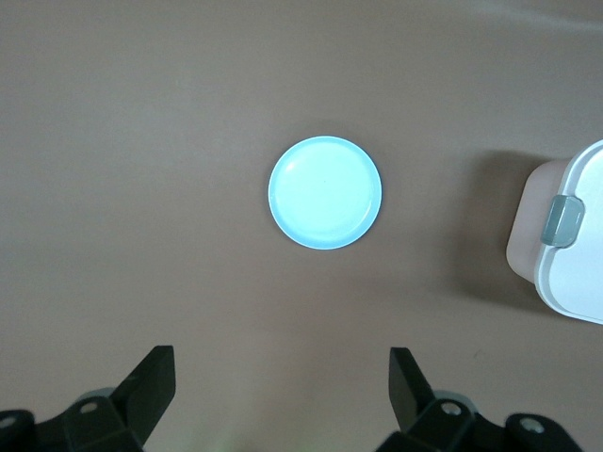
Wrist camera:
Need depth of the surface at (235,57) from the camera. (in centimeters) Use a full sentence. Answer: The surface at (235,57) lies at roughly 59.2 centimeters from the camera.
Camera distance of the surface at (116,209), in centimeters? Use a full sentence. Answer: The distance between the lens and the surface at (116,209) is 63.2 centimeters.
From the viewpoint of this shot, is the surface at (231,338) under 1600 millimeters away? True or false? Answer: true
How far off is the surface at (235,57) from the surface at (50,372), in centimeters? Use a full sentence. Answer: The surface at (50,372) and the surface at (235,57) sit about 66.1 centimeters from each other.
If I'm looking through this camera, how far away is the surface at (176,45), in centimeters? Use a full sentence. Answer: The surface at (176,45) sits 59.2 centimeters from the camera.
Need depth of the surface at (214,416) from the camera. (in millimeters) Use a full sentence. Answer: The distance from the camera to the surface at (214,416) is 678 millimeters.
